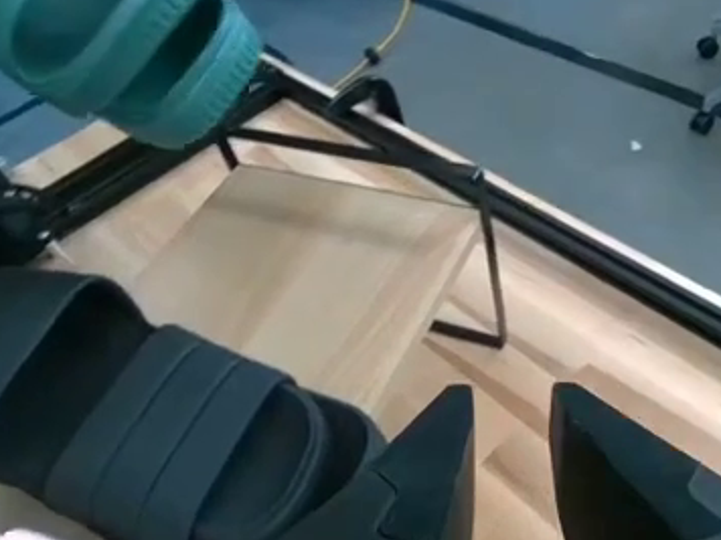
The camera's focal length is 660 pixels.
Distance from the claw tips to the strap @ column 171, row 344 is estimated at 24.1 cm.
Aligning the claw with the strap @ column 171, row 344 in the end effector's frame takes 14.3 cm left and 7.0 cm down.
